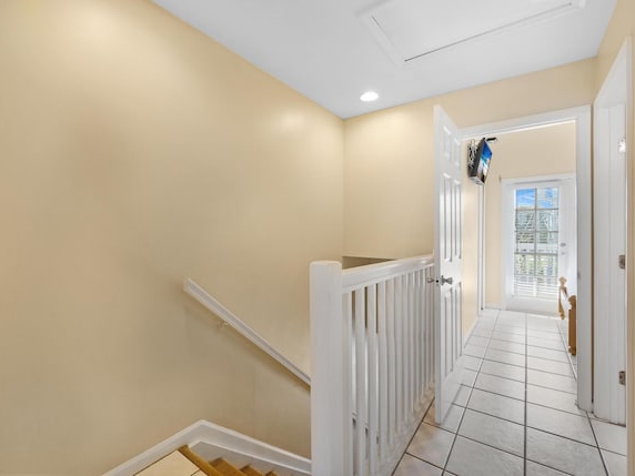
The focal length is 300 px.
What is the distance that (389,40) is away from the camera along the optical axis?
1920mm

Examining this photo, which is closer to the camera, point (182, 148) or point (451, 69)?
point (182, 148)

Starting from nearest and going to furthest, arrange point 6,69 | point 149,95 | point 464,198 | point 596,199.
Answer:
point 6,69 < point 149,95 < point 596,199 < point 464,198

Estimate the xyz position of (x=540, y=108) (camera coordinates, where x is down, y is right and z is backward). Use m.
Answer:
(-0.96, 1.64, -2.31)

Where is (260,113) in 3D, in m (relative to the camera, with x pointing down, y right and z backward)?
(-0.94, -0.44, -2.27)

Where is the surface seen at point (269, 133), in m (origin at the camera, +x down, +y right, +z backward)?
(-0.81, -0.38, -2.35)

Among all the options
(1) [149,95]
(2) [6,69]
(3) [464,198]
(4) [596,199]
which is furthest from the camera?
(3) [464,198]

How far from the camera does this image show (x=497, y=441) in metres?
1.87

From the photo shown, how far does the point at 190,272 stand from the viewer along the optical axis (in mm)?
1802

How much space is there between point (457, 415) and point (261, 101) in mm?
2651

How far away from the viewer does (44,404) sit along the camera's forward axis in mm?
1256

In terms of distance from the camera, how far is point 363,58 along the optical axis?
2.12 metres

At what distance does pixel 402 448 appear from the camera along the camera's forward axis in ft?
5.85

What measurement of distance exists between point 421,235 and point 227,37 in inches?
84.9

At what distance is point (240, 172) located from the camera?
211 cm

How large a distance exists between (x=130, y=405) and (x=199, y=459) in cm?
48

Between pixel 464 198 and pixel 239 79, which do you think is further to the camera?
pixel 464 198

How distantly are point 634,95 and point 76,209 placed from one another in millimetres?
2512

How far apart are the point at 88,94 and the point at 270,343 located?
74.6 inches

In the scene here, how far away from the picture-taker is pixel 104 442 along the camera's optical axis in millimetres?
1433

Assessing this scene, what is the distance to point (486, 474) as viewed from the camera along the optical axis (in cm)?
162

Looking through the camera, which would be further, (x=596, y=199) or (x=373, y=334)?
(x=596, y=199)

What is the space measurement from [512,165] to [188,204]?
495 centimetres
